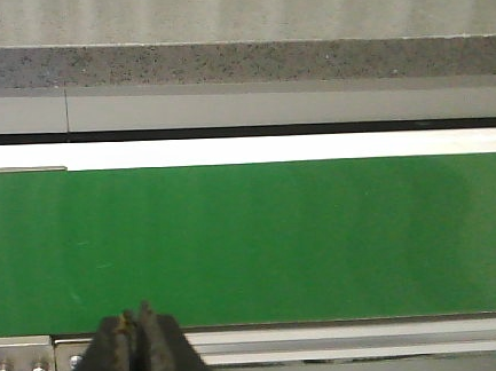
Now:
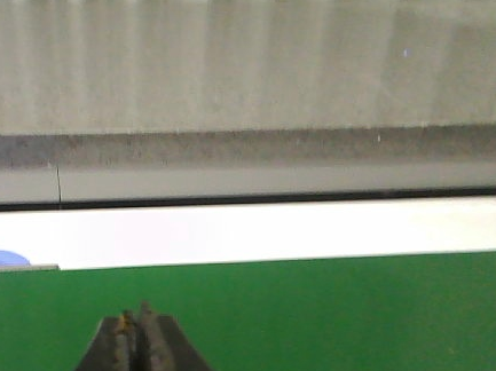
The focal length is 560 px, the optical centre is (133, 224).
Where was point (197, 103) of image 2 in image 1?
[215, 21]
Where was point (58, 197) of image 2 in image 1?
[67, 128]
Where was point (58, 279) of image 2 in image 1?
[65, 182]
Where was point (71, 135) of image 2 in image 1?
[79, 50]
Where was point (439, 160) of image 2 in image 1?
[479, 82]
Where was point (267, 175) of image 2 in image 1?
[291, 99]
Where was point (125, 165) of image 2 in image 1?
[137, 86]
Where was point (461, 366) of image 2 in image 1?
out of view
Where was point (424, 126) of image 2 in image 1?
[466, 37]
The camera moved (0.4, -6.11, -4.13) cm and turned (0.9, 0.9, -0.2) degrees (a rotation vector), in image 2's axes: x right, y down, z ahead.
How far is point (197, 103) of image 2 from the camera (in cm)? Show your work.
Same point in image 1: (215, 21)
Lens distortion: small
Without the rotation = (215, 21) rotated by (-0.9, -0.9, 0.2) degrees = (206, 32)
Shift in y = 32 - 103 = -71 px
Pixels from centre = 32 - 224 = -192 px
Depth = (focal length × move down - pixels from centre × move ahead) / shift = (560 × (-6.11) - (-192) × (-4.13)) / (-71) = (-3421.6 - 792.96) / (-71) = -4214.56 / (-71) = 59.4 cm
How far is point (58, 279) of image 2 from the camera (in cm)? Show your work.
Same point in image 1: (65, 182)
Lens distortion: small
Without the rotation = (65, 182) rotated by (-0.9, -0.9, 0.2) degrees = (56, 191)
Shift in y = 191 - 279 = -88 px
Pixels from centre = 191 - 224 = -33 px
Depth = (focal length × move down - pixels from centre × move ahead) / shift = (560 × (-6.11) - (-33) × (-4.13)) / (-88) = (-3421.6 - 136.29) / (-88) = -3557.89 / (-88) = 40.4 cm
